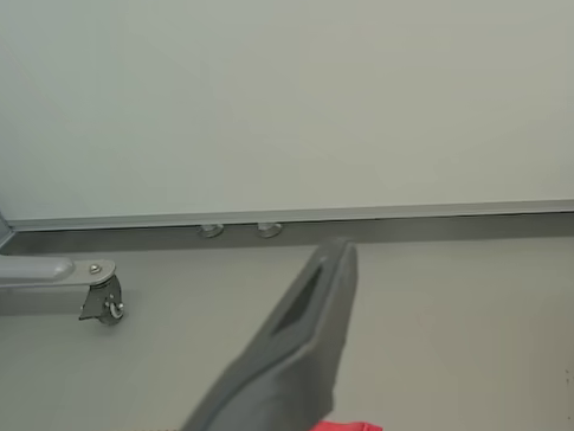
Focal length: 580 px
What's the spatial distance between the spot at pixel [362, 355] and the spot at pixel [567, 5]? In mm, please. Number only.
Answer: 502
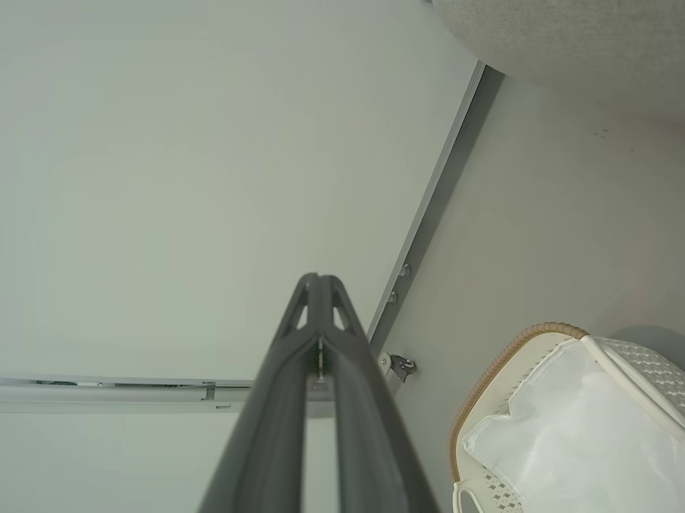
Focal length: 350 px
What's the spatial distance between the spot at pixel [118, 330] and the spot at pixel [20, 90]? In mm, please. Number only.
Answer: 543
